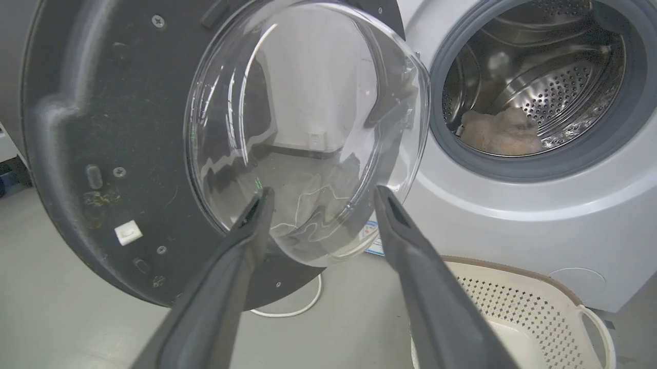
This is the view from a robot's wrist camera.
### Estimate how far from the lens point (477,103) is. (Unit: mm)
The depth is 774 millimetres.

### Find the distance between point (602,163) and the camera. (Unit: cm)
Somewhere near 41.0 centimetres.

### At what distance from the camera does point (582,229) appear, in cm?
That's 45.8 centimetres.

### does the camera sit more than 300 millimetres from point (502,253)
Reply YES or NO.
YES

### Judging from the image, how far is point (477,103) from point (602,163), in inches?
Straight line: 16.5 inches.

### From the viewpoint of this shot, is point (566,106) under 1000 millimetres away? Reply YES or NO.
YES

